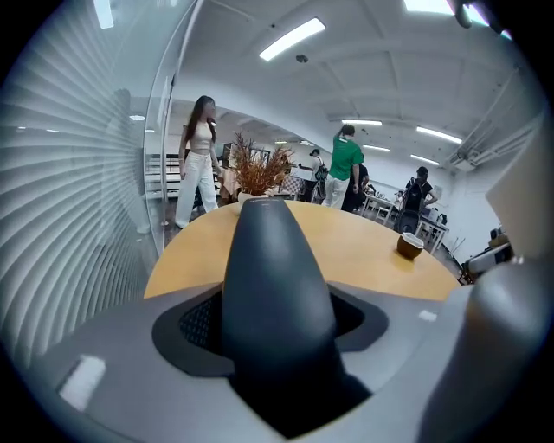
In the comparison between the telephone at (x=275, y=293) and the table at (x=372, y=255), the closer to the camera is the telephone.
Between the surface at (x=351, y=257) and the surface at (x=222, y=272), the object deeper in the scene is the surface at (x=351, y=257).
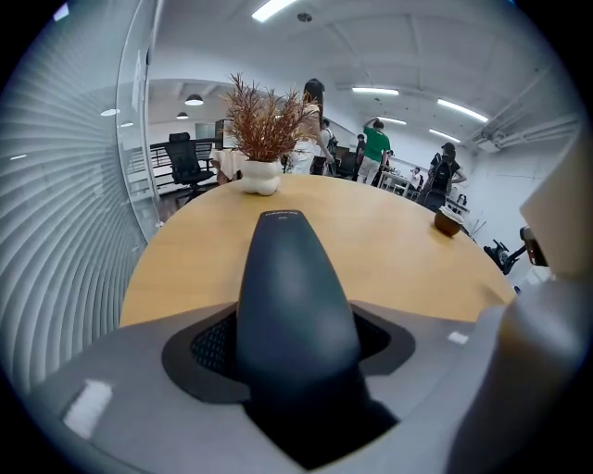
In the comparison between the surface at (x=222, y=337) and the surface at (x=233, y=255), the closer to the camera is the surface at (x=222, y=337).
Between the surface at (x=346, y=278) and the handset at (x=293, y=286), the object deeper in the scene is the surface at (x=346, y=278).
